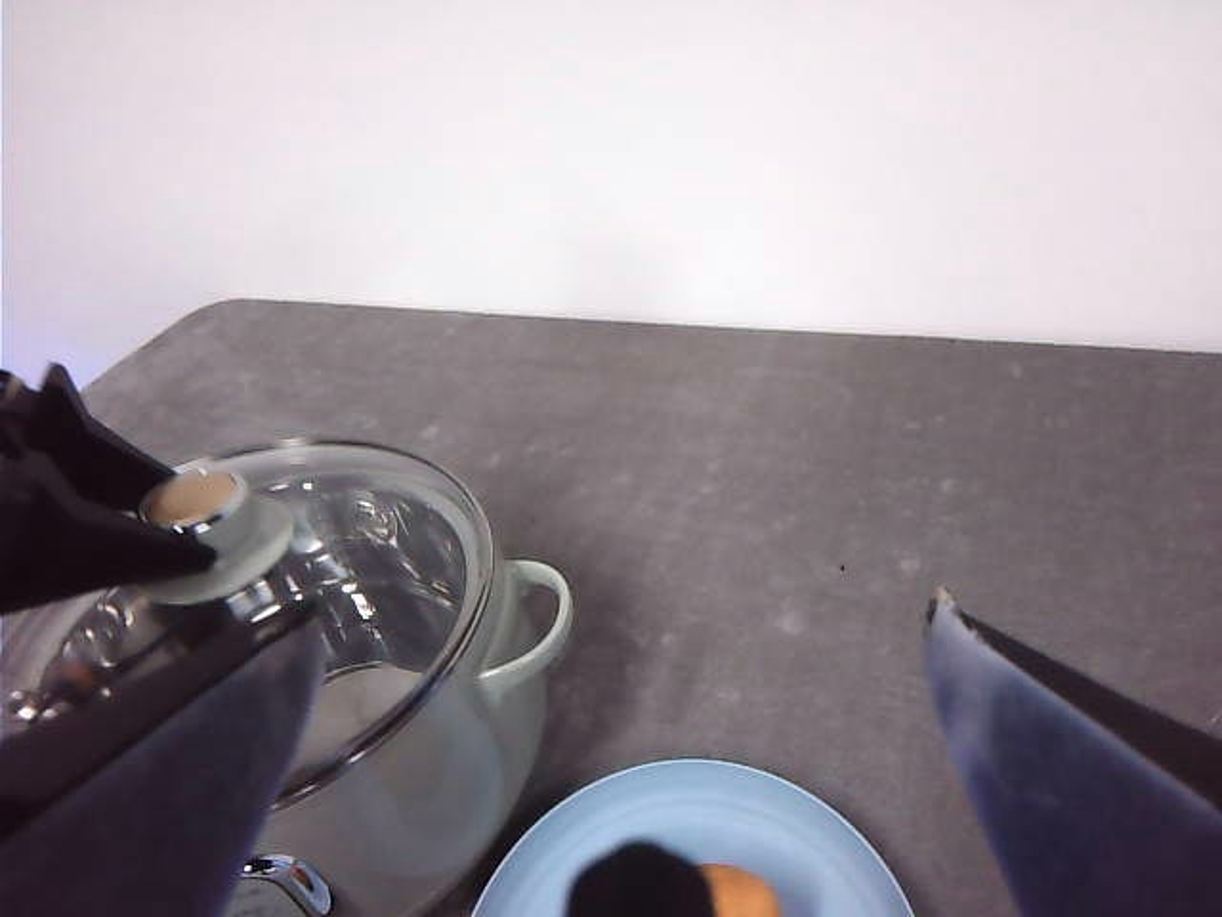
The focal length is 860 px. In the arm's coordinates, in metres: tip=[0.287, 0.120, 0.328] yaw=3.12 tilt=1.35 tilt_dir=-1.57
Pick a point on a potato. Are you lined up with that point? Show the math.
Potato: at (737, 891)
Spot straight below the gripper: below the image
Gap right in the image: about 0.022 m
Gap up in the image: about 0.096 m
Image right, in the arm's axes = (cos(yaw), sin(yaw)) = (cos(3.12), sin(3.12)) = (-1.000, 0.022)
Image up, in the arm's axes = (-sin(yaw), cos(yaw)) = (-0.022, -1.000)
Move = gap right * image right + gap up * image up = 0.022 * (-1.000, 0.022) + 0.096 * (-0.022, -1.000) = (-0.024, -0.096) m
Target = tip + move = (0.287, 0.120) + (-0.024, -0.096) = (0.263, 0.024) m
Length of the move = sqrt((-0.024)^2 + (-0.096)^2) = 0.099 m
Lined up (within 0.02 m)? 0.099 >= 0.02, so no
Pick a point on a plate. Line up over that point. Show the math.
Plate: at (575, 860)
Spot straight below the gripper: below the image
Gap right in the image: about -0.053 m
Gap up in the image: about 0.140 m
Image right, in the arm's axes = (cos(yaw), sin(yaw)) = (cos(3.12), sin(3.12)) = (-1.000, 0.022)
Image up, in the arm's axes = (-sin(yaw), cos(yaw)) = (-0.022, -1.000)
Move = gap right * image right + gap up * image up = -0.053 * (-1.000, 0.022) + 0.140 * (-0.022, -1.000) = (0.050, -0.141) m
Target = tip + move = (0.287, 0.120) + (0.050, -0.141) = (0.337, -0.021) m
Length of the move = sqrt(0.050^2 + (-0.141)^2) = 0.150 m
Already lined up (within 0.02 m)? 0.150 >= 0.02, so no
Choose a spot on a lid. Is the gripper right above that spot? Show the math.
Lid: at (361, 575)
Spot straight below the gripper: below the image
Gap right in the image: about -0.177 m
Gap up in the image: about 0.281 m
Image right, in the arm's axes = (cos(yaw), sin(yaw)) = (cos(3.12), sin(3.12)) = (-1.000, 0.022)
Image up, in the arm's axes = (-sin(yaw), cos(yaw)) = (-0.022, -1.000)
Move = gap right * image right + gap up * image up = -0.177 * (-1.000, 0.022) + 0.281 * (-0.022, -1.000) = (0.171, -0.285) m
Target = tip + move = (0.287, 0.120) + (0.171, -0.285) = (0.458, -0.165) m
Length of the move = sqrt(0.171^2 + (-0.285)^2) = 0.332 m
Lined up (within 0.02 m)? 0.332 >= 0.02, so no
